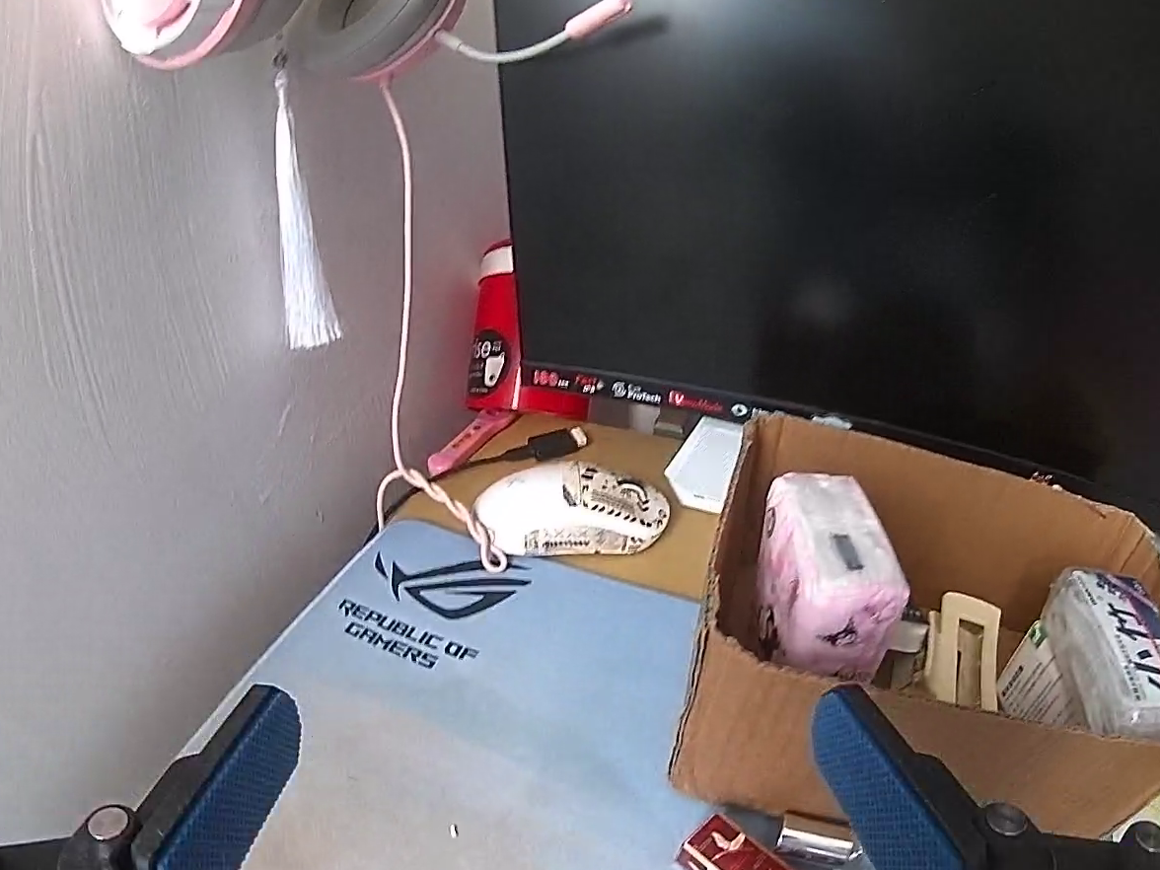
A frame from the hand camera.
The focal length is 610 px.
Does a leftward nudge carry the cardboard box @ <968, 529> away from the centre or toward the centre of the image?
Answer:
toward the centre
If the picture were reflected across its vertical centre line, is the white mouse then to the left or right of the pink tissue pack?
Answer:
right
Reading the objects left to right like words in a sentence, does the pink tissue pack come before or after the white mouse?
Answer:
after
If the camera panned right, would the cardboard box @ <968, 529>'s distance from the centre of the view grow?
Answer:
no
